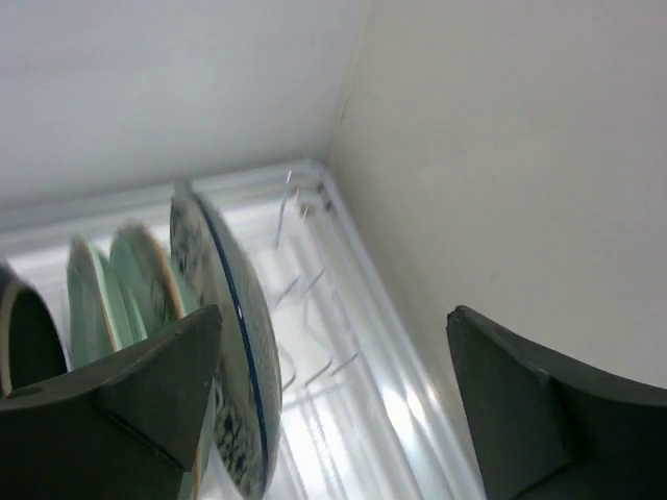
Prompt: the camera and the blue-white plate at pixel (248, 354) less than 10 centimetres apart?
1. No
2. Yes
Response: 1. No

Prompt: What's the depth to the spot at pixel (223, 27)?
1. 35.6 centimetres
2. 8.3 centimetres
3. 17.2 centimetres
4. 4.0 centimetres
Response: 1. 35.6 centimetres

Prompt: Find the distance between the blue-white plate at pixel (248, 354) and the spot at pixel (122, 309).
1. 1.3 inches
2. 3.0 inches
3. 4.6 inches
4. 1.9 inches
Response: 2. 3.0 inches

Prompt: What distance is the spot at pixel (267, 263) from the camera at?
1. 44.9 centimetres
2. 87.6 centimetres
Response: 1. 44.9 centimetres

